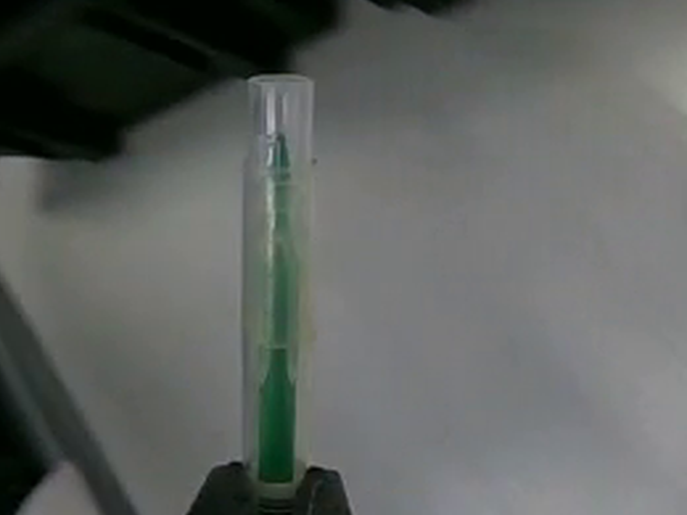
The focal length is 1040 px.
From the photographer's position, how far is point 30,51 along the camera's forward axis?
321 millimetres

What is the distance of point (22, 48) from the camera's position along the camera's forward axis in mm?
319

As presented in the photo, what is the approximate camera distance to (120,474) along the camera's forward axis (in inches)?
14.51

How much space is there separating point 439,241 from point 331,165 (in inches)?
2.06

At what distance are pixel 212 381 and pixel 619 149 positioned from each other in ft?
0.506

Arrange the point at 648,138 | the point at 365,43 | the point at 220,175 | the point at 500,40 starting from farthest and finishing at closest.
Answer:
the point at 220,175 > the point at 365,43 > the point at 500,40 > the point at 648,138

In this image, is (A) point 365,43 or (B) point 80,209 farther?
(B) point 80,209

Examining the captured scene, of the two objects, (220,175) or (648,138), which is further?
(220,175)

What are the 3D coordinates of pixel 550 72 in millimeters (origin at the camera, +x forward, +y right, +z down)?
(281, 55, -48)

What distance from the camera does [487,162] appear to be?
0.288 metres

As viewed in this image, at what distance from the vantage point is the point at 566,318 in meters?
0.262

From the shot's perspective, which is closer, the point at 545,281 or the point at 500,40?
the point at 545,281

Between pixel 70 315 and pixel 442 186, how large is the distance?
181 millimetres

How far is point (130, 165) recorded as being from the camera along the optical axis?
0.399 metres

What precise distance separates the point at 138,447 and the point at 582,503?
0.575 feet

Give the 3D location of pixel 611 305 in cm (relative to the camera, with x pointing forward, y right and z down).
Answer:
(25.4, 6.5, 1.2)

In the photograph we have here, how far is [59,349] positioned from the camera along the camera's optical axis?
0.408 m

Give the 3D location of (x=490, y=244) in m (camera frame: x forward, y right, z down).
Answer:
(0.282, 0.039, -0.003)

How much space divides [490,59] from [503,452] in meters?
0.109

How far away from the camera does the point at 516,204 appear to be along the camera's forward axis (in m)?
0.279

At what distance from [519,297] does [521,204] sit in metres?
0.025

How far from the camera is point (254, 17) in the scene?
32.1 centimetres

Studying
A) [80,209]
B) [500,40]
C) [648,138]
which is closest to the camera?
[648,138]
